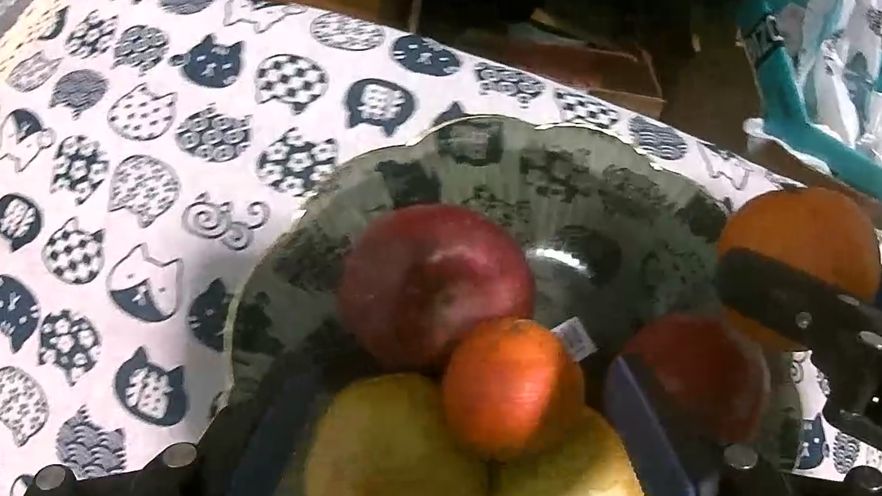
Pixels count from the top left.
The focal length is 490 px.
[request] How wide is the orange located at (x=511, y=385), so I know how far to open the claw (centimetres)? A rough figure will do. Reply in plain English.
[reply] Looks like 4 cm.
